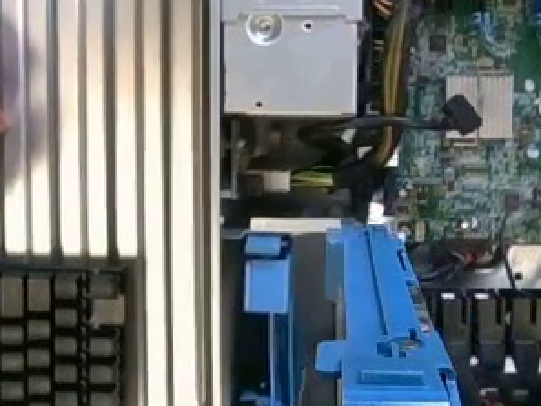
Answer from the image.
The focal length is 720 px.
the keyboard seen at (33, 381) depth from viewpoint = 50.3 cm
farther-by the spot at (146, 346) vs the spot at (368, 201) = 9.3 cm
the spot at (447, 22) observed depth = 47.3 cm
depth excess of the spot at (8, 146) over the disk seen at (388, 346) = 39.1 cm
